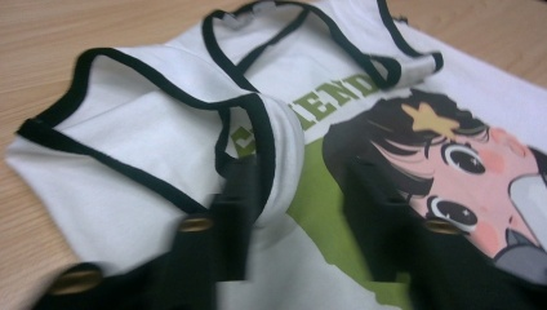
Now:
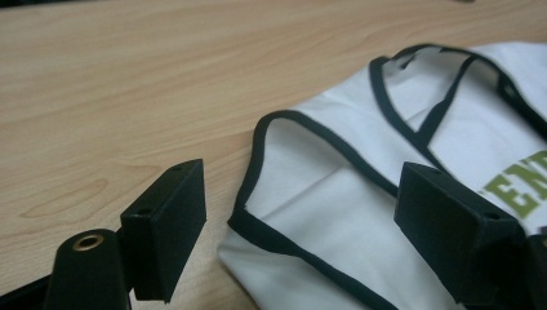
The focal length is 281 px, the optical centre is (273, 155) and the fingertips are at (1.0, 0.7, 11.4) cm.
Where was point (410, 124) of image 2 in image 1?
[233, 60]
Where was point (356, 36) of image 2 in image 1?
[214, 4]
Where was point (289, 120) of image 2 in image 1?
[103, 56]
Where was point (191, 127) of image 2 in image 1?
[22, 77]
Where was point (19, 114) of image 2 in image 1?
out of view
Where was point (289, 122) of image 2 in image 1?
[104, 57]
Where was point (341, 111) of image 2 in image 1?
[161, 50]
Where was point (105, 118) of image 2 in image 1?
out of view
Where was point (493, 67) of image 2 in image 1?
[320, 15]
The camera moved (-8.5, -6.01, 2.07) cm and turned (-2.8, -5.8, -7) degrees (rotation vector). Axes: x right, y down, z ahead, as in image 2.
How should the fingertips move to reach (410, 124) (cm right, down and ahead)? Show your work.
Match in image 1: (233, 60)
Lens distortion: small
With the camera's turn undone = (233, 60) rotated by (2.8, 5.8, 7) degrees = (274, 43)
Parallax in x = 274 - 410 = -136 px
Pixels from centre = 274 - 273 = 1 px
Depth = (focal length * move right - pixels from centre * move ahead) / parallax = (281 * (-8.5) - 1 * 2.07) / (-136) = (-2388.5 - 2.07) / (-136) = -2390.57 / (-136) = 17.6 cm
Right of the camera = (x - centre x) * depth / focal length = (410 - 273) * 17.6 / 281 = 8.6 cm
Down from the camera = (y - centre y) * depth / focal length = (124 - 155) * 17.6 / 281 = -1.9 cm
From the fingertips = (right, down, depth) - fingertips = (8.6, -1.9, 17.6) - (1.0, 0.7, 11.4) = (7.6, -2.6, 6.2) cm
Would the fingertips close on that exact spot? no
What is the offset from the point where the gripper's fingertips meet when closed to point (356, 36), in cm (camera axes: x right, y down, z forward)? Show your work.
Match in image 1: (214, 4)
Lens distortion: small
With the camera's turn undone = (214, 4) rotated by (2.8, 5.8, 7) degrees = (262, -17)
Parallax in x = 262 - 356 = -94 px
Pixels from centre = 262 - 273 = -11 px
Depth = (focal length * move right - pixels from centre * move ahead) / parallax = (281 * (-8.5) - (-11) * 2.07) / (-94) = (-2388.5 - (-22.77)) / (-94) = -2365.73 / (-94) = 25.2 cm
Right of the camera = (x - centre x) * depth / focal length = (356 - 273) * 25.2 / 281 = 7.4 cm
Down from the camera = (y - centre y) * depth / focal length = (36 - 155) * 25.2 / 281 = -10.7 cm
From the fingertips = (right, down, depth) - fingertips = (7.4, -10.7, 25.2) - (1.0, 0.7, 11.4) = (6.4, -11.4, 13.8) cm
Would the fingertips close on that exact spot? no
